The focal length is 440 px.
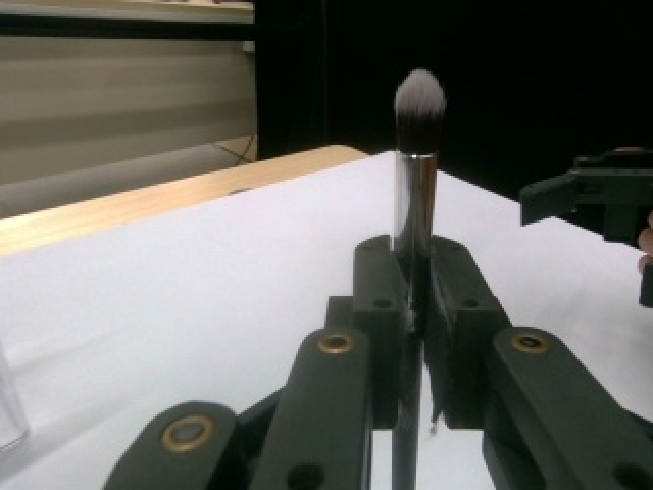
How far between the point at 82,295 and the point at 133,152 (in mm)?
1437

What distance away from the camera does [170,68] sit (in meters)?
1.59

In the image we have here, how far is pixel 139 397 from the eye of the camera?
26.0 cm

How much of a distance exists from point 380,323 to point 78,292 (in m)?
0.32

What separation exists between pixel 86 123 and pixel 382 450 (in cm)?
154.0

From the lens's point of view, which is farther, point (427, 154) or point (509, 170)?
point (509, 170)

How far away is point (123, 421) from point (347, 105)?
1.33 metres

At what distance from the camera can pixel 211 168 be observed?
6.946ft

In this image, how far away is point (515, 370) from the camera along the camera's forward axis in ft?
0.20

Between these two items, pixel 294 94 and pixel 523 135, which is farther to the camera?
pixel 294 94

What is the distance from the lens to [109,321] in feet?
1.02

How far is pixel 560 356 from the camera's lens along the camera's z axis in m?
0.06

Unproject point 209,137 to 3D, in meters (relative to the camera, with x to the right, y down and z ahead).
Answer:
(-0.469, -0.434, 1.838)

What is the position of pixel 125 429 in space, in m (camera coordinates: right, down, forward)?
(-0.105, 0.097, 0.243)

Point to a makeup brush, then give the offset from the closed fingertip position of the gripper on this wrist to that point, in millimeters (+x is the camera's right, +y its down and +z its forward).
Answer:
[415, 194], offset (-3, -17, -27)

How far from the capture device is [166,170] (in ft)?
6.62

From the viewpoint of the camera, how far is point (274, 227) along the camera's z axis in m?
0.44

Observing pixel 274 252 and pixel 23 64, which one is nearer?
pixel 274 252
